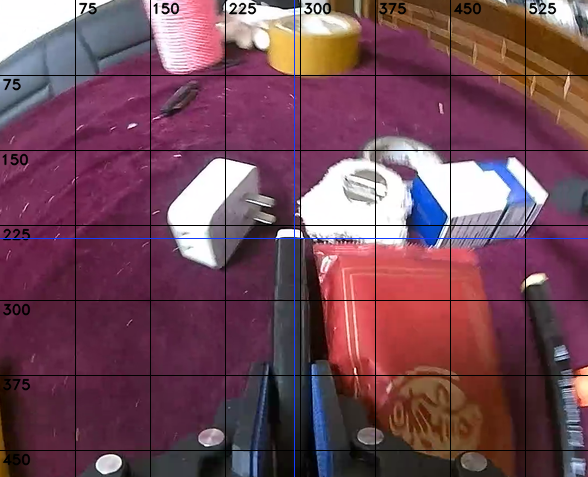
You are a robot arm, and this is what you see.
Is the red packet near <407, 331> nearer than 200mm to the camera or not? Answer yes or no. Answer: Yes
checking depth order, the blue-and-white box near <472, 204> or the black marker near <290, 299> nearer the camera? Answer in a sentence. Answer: For the blue-and-white box near <472, 204> versus the black marker near <290, 299>, closer to the camera is the black marker.
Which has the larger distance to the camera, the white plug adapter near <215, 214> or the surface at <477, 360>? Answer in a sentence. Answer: Of the white plug adapter near <215, 214> and the surface at <477, 360>, the one with the larger depth is the white plug adapter near <215, 214>.
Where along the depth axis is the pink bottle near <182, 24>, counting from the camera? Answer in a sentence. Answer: In camera coordinates, the pink bottle near <182, 24> has a depth of 327mm.
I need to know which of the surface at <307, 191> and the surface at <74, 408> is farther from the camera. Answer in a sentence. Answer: Of the surface at <307, 191> and the surface at <74, 408>, the more distant from the viewpoint is the surface at <307, 191>.
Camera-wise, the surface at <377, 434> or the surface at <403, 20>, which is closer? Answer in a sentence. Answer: Of the two, the surface at <377, 434> and the surface at <403, 20>, the one nearest the camera is the surface at <377, 434>.
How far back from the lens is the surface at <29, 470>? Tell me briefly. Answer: Measured from the camera, the surface at <29, 470> is 100mm away.
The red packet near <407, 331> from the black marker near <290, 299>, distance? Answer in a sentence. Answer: A straight line from the red packet near <407, 331> to the black marker near <290, 299> would be 49mm long.
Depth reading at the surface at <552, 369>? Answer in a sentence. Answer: The distance from the camera to the surface at <552, 369> is 115mm.
